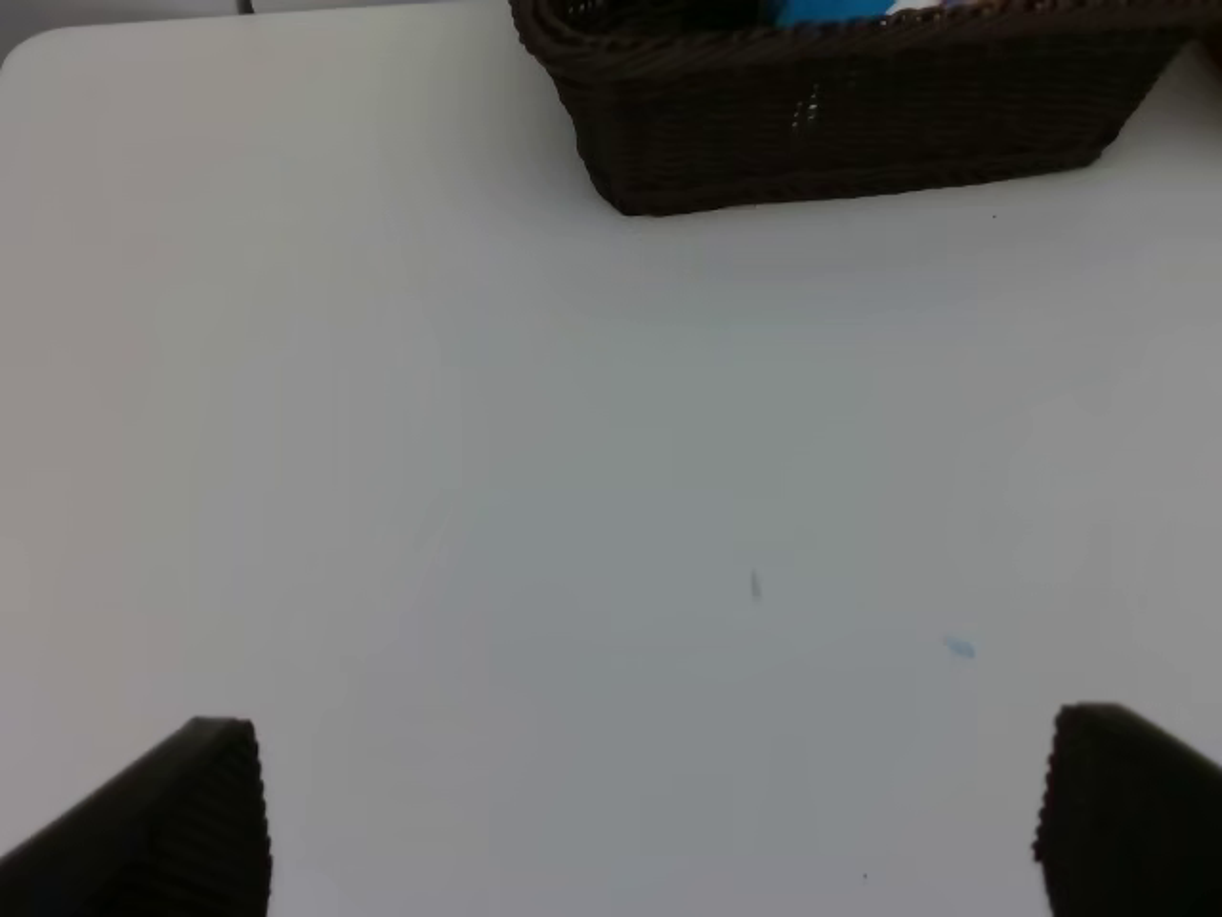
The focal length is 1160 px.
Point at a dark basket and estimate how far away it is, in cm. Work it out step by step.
Pixel: (862, 115)
Edge pixels: (566, 107), (1137, 107)
Apparent span = 1137 - 566 = 571 px
Physical span ≈ 25.1 cm
Distance = focal length * physical span / apparent span = 1160 * 25.1 / 571 = 51.0 cm
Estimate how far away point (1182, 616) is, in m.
0.419
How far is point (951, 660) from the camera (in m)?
0.412
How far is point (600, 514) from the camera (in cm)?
45.0
